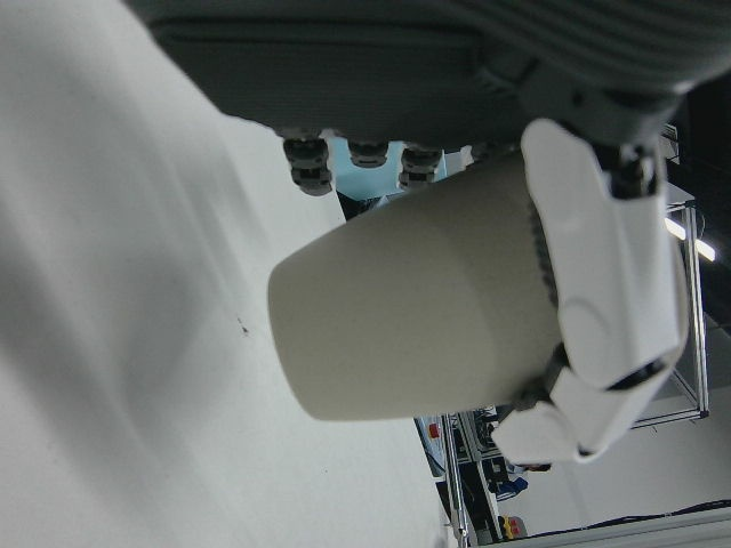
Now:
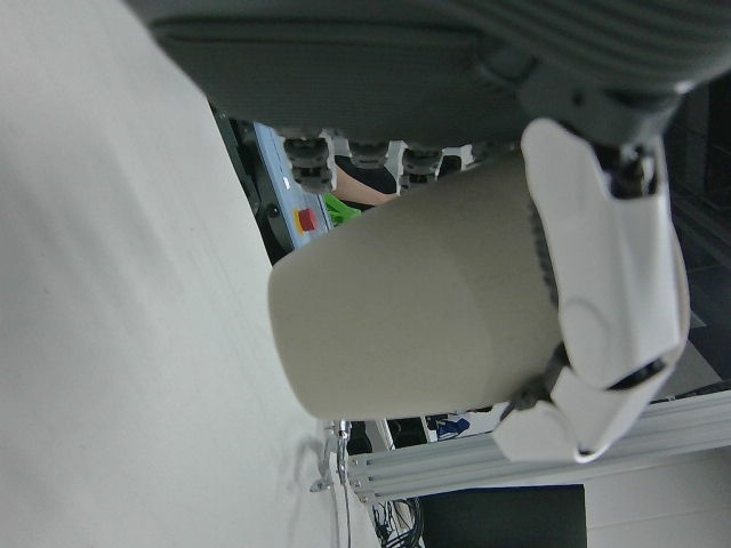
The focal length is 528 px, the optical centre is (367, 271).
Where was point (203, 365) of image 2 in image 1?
[385, 495]
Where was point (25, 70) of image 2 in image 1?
hidden
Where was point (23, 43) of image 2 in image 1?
hidden
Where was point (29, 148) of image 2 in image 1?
hidden
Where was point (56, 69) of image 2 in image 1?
hidden
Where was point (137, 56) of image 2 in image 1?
hidden
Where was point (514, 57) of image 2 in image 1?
on the gripper
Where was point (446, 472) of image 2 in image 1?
out of view
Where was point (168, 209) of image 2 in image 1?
hidden
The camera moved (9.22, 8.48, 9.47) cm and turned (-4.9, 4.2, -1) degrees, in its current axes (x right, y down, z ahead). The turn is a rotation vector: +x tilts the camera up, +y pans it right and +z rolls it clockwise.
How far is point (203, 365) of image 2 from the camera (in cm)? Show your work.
Match in image 1: (385, 495)
Lens distortion: small
With the camera's turn undone = (385, 495) rotated by (4.9, -4.2, 1) degrees = (343, 443)
Parallax in x = 343 - 203 = 140 px
Pixels from centre = 343 - 367 = -24 px
Depth = (focal length × move right - pixels from centre × move ahead) / parallax = (528 × 9.22 - (-24) × 9.47) / 140 = (4868.16 - (-227.28)) / 140 = 5095.44 / 140 = 36.4 cm
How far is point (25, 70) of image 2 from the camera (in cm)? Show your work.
Match in image 1: hidden, so can't triangulate
Estimated depth ≈ 25.3 cm
